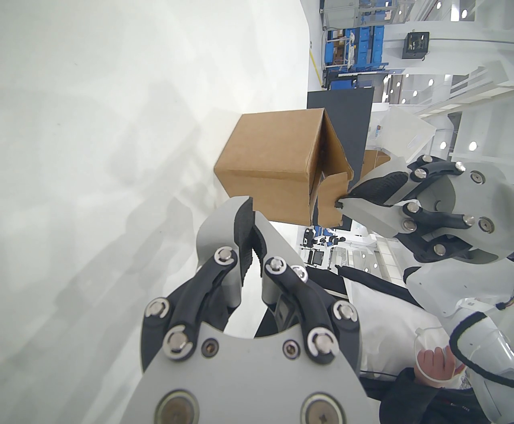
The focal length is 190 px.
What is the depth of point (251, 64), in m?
0.205
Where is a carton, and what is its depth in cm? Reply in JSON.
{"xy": [272, 161], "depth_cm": 15.4}
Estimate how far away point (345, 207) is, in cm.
15.3
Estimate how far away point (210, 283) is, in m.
0.078
